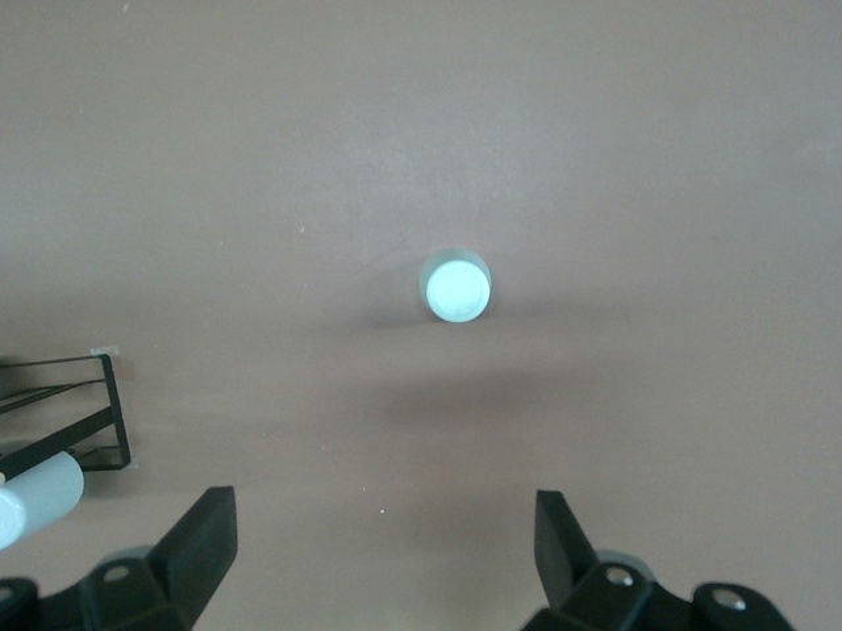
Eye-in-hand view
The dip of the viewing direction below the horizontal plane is 81°.
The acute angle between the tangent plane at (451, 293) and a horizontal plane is 2°.
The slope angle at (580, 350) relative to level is 0°.
